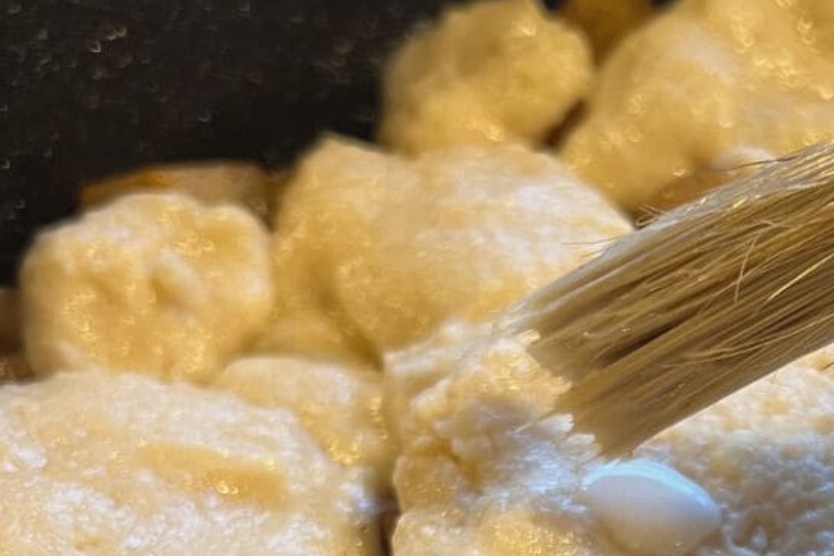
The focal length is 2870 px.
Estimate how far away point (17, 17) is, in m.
0.287
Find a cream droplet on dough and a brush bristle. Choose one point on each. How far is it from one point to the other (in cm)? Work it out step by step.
Cream droplet on dough: at (650, 508), depth ≈ 25.9 cm
Brush bristle: at (738, 285), depth ≈ 24.4 cm
Difference in the image plane ≈ 2.0 cm
Depth difference = 25.9 − 24.4 = 1.5 cm
Straight-line distance = √(difference in the image plane² + depth difference²) = √(2.0² + 1.5²) = 2.5 cm
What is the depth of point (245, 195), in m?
0.306
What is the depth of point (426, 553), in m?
0.260
